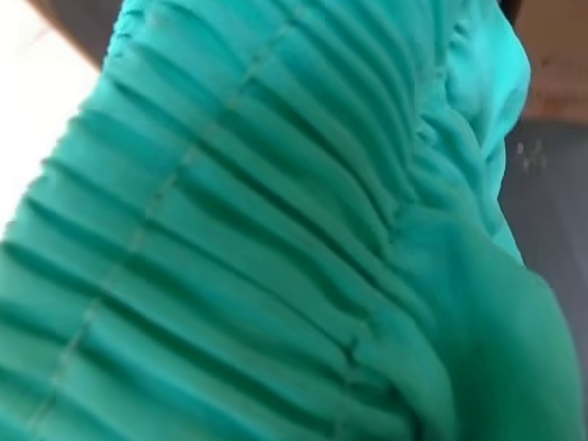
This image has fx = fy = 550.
The estimated depth of the point at (450, 438) from the camera is 7.9 centimeters.
From the point at (186, 143) to the gathered waistband at (254, 205) it is 1.2 centimeters.
The range from the camera to the gathered waistband at (254, 205) is 7.2 centimeters.
The camera is separated from the point at (149, 55) by 6.8 centimeters.
The direct distance between the point at (193, 247) and the point at (213, 112) works out to 1.8 centimeters.
The distance from the point at (84, 219) to the point at (35, 356) is 1.7 centimeters.
